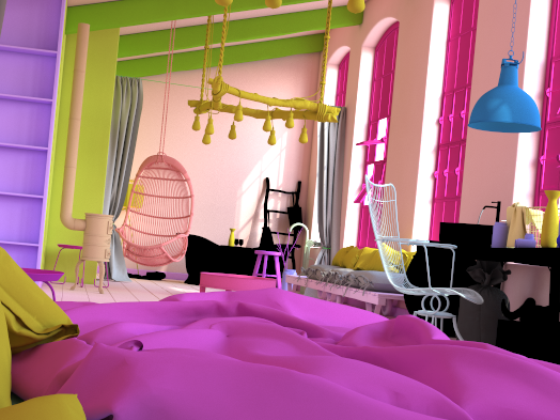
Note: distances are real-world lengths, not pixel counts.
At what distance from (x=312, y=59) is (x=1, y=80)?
7022mm

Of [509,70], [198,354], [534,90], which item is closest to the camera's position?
[198,354]

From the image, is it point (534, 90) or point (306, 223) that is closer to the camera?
point (534, 90)

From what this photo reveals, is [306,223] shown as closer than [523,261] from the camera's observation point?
No

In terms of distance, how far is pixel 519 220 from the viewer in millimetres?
7142

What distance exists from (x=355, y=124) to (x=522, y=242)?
21.2 ft

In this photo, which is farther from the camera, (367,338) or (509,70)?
(509,70)

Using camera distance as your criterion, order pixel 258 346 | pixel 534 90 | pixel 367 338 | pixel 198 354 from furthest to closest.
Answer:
pixel 534 90 → pixel 367 338 → pixel 258 346 → pixel 198 354

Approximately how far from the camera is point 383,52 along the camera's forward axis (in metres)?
12.9

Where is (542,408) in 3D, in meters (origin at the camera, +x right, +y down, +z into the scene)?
(0.57, 0.43, 2.08)

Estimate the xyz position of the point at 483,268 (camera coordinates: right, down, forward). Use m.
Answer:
(1.63, 0.47, 7.70)

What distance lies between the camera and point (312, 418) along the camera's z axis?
5.93 ft

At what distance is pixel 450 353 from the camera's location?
2.19 m

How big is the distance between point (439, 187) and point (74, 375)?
29.5ft

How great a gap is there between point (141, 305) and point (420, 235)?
803cm

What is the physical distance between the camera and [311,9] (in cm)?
1302

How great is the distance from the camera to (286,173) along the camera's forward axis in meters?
15.2

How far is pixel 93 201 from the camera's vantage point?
11333mm

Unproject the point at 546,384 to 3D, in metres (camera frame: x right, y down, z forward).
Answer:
(0.59, 0.39, 2.12)

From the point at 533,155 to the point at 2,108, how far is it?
16.5 feet

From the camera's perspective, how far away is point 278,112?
36.0 feet

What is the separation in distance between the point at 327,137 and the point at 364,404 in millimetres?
11629

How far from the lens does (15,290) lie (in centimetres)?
235
